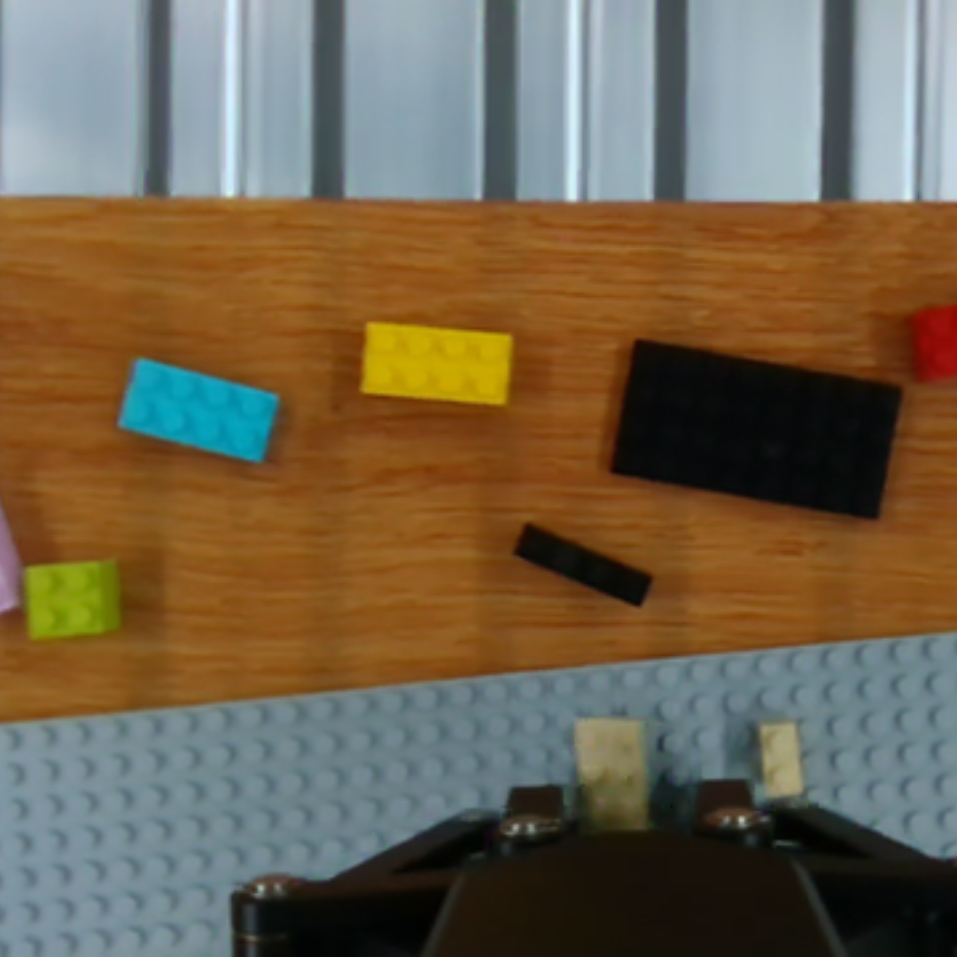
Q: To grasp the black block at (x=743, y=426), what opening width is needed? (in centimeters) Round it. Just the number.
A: 3
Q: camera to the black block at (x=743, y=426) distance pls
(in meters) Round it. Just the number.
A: 0.28
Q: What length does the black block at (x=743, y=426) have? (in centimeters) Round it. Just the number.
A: 6
